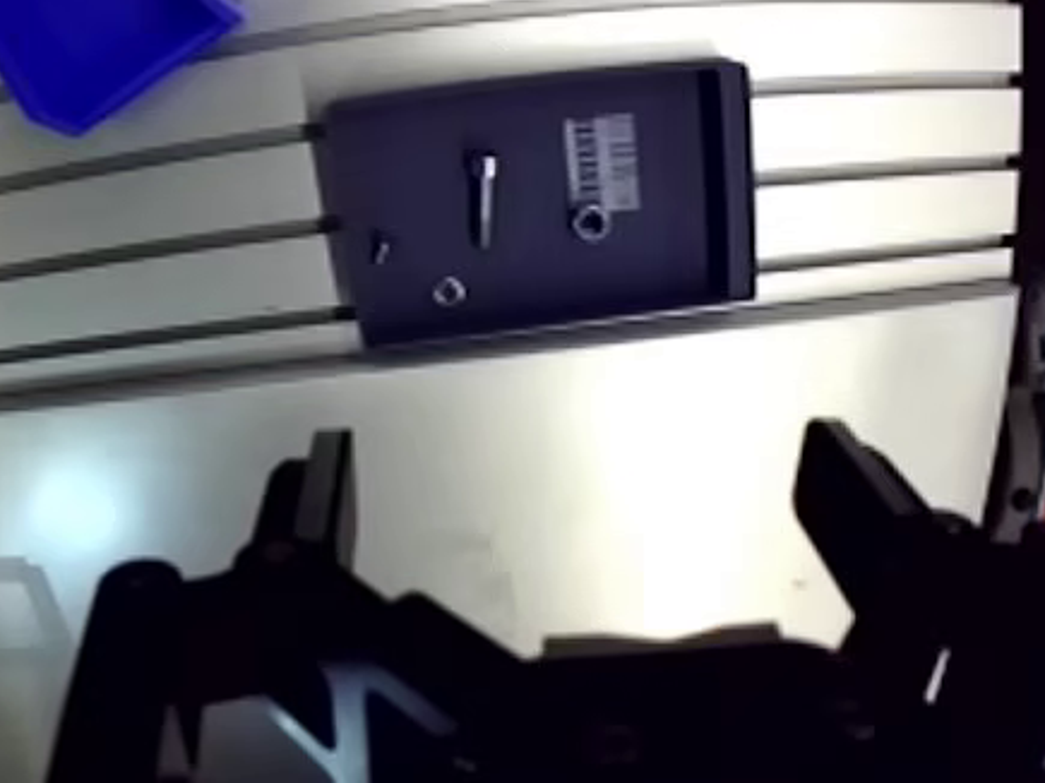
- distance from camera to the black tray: 0.439 meters
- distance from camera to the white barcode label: 0.457 meters
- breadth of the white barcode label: 0.037 meters
